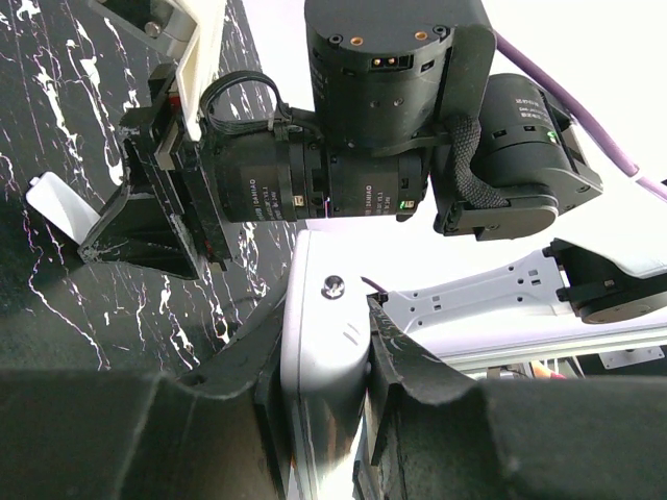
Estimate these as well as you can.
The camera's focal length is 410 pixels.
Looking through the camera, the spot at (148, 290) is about 12.1 in away.
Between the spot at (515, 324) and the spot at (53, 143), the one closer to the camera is the spot at (53, 143).
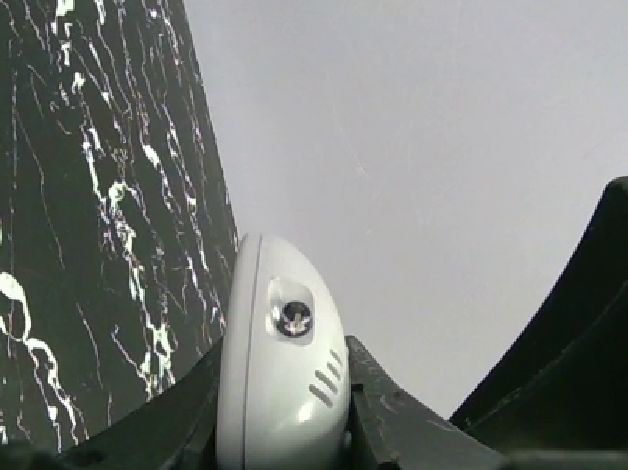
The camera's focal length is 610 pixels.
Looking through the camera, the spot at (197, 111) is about 24.8 in away.
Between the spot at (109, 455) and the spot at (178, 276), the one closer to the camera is the spot at (109, 455).
